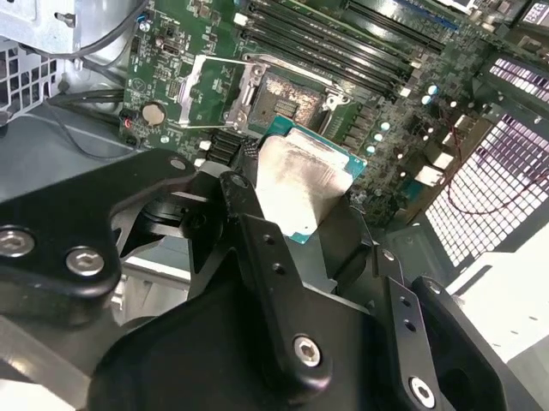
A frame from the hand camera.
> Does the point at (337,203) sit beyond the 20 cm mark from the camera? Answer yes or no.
no
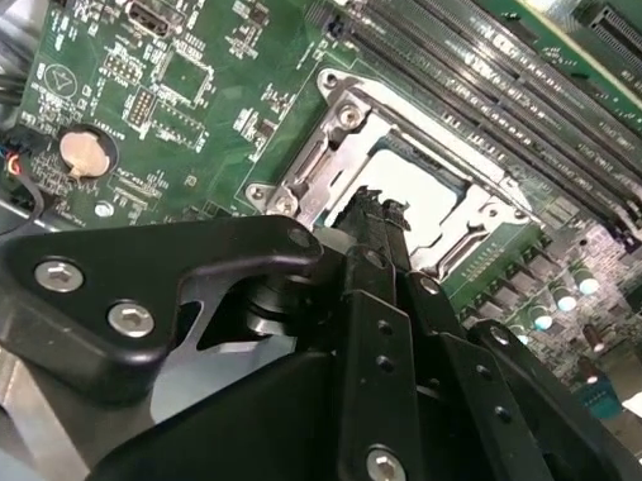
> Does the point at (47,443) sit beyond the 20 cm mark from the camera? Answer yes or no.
no
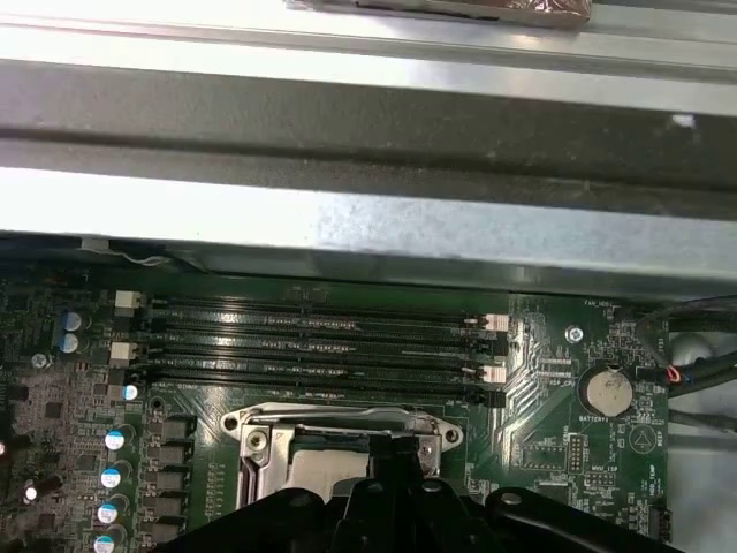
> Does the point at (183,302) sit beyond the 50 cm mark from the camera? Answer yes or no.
no
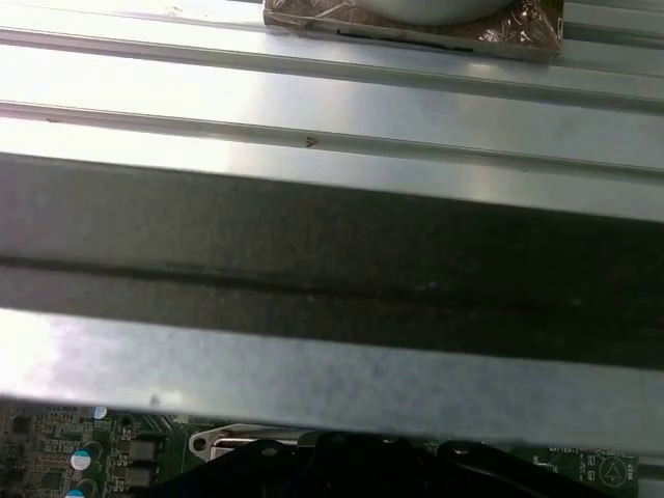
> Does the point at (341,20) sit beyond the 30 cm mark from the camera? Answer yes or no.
no
